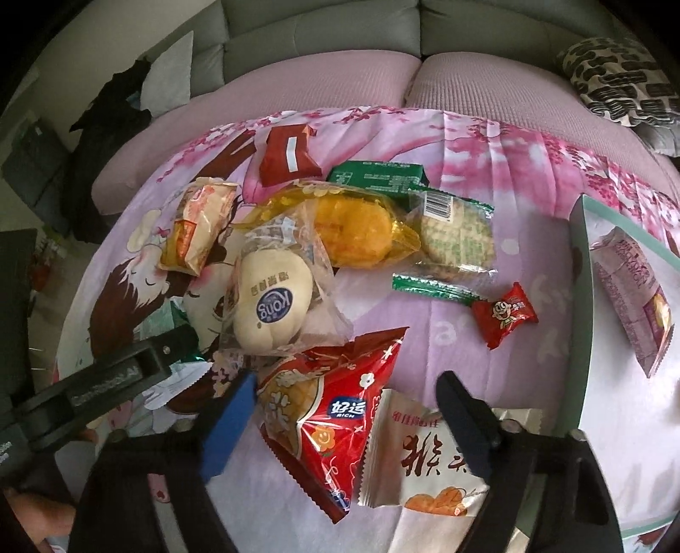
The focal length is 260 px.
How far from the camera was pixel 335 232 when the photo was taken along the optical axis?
141 mm

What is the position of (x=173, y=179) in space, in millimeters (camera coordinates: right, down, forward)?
(-246, -173, 287)

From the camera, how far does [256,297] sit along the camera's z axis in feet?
0.35

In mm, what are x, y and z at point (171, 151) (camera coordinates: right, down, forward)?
(-436, -374, 469)

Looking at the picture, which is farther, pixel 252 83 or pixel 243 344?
pixel 252 83

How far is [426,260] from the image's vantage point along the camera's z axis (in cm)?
13.9

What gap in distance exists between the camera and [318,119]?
271mm

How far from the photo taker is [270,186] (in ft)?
0.75

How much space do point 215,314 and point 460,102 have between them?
415 mm

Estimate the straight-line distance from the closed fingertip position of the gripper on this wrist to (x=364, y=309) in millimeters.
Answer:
42

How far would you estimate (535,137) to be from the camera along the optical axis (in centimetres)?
20.0

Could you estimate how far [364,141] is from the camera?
232mm

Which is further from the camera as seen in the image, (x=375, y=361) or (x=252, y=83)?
(x=252, y=83)

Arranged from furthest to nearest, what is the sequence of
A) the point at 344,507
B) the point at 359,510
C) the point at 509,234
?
the point at 509,234 > the point at 359,510 > the point at 344,507

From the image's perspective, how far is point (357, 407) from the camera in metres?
0.09

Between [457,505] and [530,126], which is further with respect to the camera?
[530,126]

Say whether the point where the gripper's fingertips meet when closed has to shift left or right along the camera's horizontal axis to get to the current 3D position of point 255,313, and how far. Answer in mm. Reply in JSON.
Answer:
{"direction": "left", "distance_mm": 39}

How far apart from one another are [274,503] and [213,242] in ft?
0.68

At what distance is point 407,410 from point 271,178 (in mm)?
226

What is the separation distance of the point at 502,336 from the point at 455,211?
78 mm

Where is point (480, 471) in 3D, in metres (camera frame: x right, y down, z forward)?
(0.043, 0.054, 0.061)

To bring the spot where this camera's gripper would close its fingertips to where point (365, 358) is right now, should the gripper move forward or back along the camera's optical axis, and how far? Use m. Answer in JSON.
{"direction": "back", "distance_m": 0.033}

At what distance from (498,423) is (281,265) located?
0.334 feet

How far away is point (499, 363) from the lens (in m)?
0.12

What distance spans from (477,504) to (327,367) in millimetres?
101

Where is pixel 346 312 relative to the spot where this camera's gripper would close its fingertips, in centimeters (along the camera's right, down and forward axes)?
(0.0, -2.9, 2.8)

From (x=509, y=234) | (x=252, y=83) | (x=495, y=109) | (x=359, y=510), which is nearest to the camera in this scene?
(x=359, y=510)
